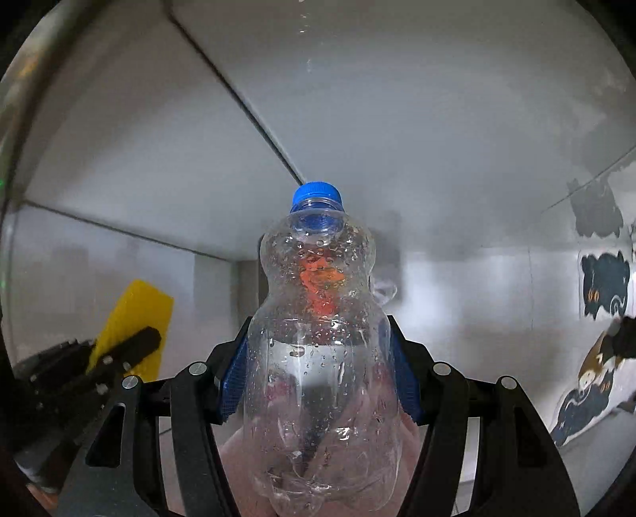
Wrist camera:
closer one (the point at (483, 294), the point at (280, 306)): The point at (280, 306)
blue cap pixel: (317, 192)
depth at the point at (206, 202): 27.2 cm
